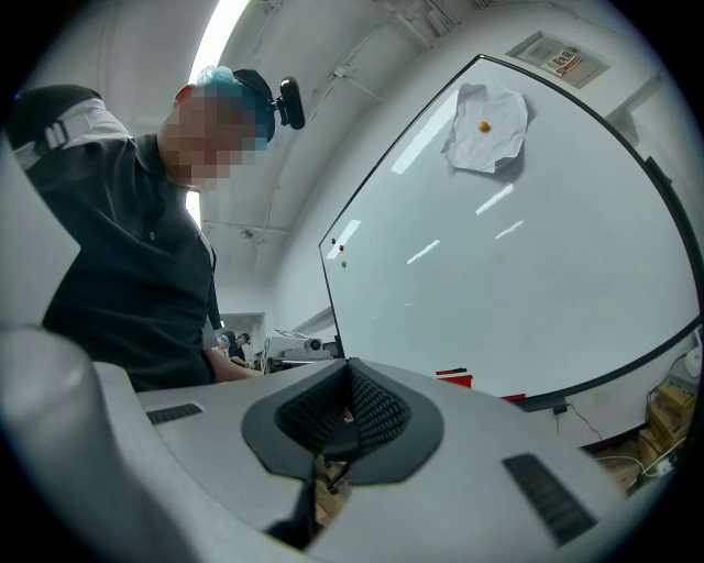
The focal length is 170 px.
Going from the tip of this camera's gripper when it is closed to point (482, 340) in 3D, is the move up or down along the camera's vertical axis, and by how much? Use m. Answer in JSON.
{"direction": "down", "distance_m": 0.103}

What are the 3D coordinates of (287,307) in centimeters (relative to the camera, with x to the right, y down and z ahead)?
(-113.4, 50.8, 281.9)

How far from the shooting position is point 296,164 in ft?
5.726

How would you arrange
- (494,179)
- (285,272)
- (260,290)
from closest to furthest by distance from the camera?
(494,179) < (285,272) < (260,290)

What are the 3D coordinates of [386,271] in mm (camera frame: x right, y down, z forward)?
(129, -28, 610)

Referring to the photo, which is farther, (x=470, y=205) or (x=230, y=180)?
(x=230, y=180)

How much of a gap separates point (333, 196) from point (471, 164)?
64.50 inches

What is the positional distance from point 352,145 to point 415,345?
1949 millimetres

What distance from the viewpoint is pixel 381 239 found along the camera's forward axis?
2.061 feet

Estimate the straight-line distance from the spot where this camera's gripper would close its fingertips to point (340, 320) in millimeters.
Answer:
780

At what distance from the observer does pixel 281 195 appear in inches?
81.49

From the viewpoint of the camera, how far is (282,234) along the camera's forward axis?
2818 millimetres

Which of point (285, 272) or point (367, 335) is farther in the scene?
point (285, 272)

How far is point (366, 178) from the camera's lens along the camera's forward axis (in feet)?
2.249

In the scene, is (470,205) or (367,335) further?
(367,335)

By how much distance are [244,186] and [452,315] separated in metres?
2.575

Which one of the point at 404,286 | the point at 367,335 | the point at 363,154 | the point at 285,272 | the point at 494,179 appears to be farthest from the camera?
the point at 285,272

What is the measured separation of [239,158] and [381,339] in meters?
2.397

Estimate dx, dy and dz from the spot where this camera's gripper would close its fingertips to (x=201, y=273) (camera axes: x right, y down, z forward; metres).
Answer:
(-0.265, -0.063, 0.136)

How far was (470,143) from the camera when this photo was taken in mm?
323

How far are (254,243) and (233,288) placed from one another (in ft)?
4.465

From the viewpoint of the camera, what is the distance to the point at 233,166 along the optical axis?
5.153 feet

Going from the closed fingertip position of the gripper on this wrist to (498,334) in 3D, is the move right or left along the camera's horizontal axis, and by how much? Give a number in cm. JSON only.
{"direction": "right", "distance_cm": 35.9}

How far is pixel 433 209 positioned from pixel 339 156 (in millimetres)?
1804

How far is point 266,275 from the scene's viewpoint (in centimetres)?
386.1

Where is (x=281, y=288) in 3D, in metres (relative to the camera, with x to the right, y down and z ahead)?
(-1.396, 0.198, 3.144)

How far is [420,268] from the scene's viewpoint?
1.623 ft
